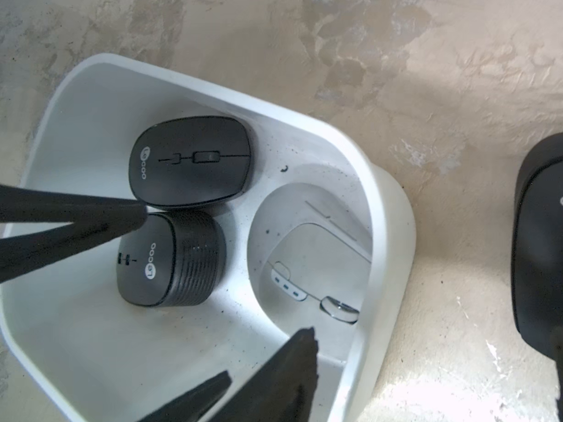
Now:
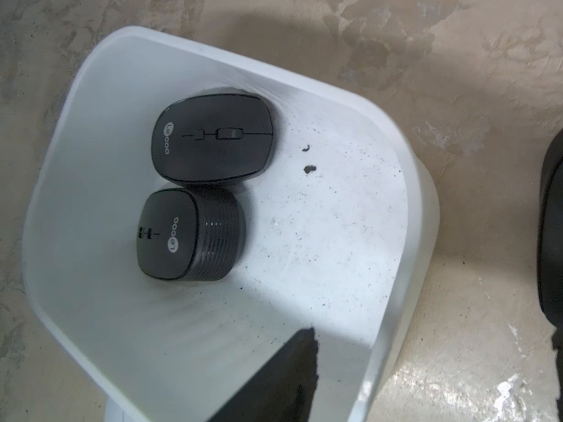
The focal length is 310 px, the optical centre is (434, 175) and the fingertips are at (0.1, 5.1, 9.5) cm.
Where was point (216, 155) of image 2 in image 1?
[193, 179]
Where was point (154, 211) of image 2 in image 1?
[132, 236]
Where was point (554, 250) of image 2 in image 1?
[526, 270]
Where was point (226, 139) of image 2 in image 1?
[203, 162]
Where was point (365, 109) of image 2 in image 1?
[332, 136]
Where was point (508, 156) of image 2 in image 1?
[483, 173]
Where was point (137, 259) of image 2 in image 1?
[117, 285]
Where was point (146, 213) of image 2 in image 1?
[125, 239]
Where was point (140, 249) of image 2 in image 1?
[120, 276]
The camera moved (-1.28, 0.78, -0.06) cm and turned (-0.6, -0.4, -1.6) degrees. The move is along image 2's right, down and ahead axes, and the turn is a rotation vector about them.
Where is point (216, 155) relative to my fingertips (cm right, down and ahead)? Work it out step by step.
In image 1: (193, 179)
Lens distortion: small
With the camera's turn undone = (193, 179) rotated by (0.6, 0.4, 1.6) degrees = (196, 169)
Disparity in x = 196 − 216 = -20 px
Pixels from centre = 196 − 434 = -238 px
Depth = (focal length × move right − pixels from centre × move ahead) ÷ disparity = (310 × (-1.28) − (-238) × (-0.06)) ÷ (-20) = (-396.8 − 14.28) ÷ (-20) = -411.08 ÷ (-20) = 20.6 cm
Right of the camera = (x − centre x) × depth ÷ focal length = (216 − 434) × 20.6 ÷ 310 = -14.5 cm
Down from the camera = (y − centre y) × depth ÷ focal length = (155 − 175) × 20.6 ÷ 310 = -1.3 cm
Offset = (right, down, depth) − fingertips = (-14.5, -1.3, 20.6) − (0.1, 5.1, 9.5) = (-14.6, -6.4, 11.1) cm
If I closed now, would that point be between the fingertips? no
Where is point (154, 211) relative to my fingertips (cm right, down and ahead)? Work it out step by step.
In image 1: (132, 236)
Lens distortion: small
With the camera's turn undone = (132, 236) rotated by (0.6, 0.4, 1.6) degrees = (135, 224)
Disparity in x = 135 − 154 = -19 px
Pixels from centre = 135 − 434 = -299 px
Depth = (focal length × move right − pixels from centre × move ahead) ÷ disparity = (310 × (-1.28) − (-299) × (-0.06)) ÷ (-19) = (-396.8 − 17.94) ÷ (-19) = -414.74 ÷ (-19) = 21.8 cm
Right of the camera ≈ -19.8 cm
Down from the camera ≈ 2.4 cm
Offset = (right, down, depth) − fingertips = (-19.8, 2.4, 21.8) − (0.1, 5.1, 9.5) = (-19.9, -2.7, 12.3) cm
If I closed now, would that point be between the fingertips? no
